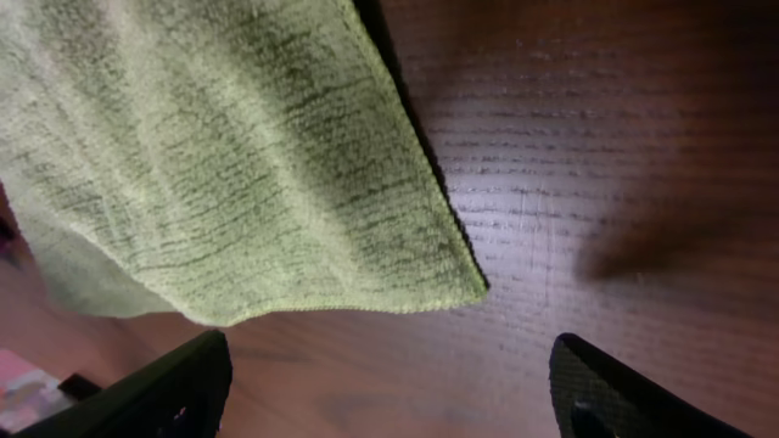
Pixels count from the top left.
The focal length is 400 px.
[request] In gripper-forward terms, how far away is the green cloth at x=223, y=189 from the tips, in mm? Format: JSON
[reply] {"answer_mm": 54}
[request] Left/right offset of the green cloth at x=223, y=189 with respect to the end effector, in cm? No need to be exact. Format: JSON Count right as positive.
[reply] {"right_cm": -6}
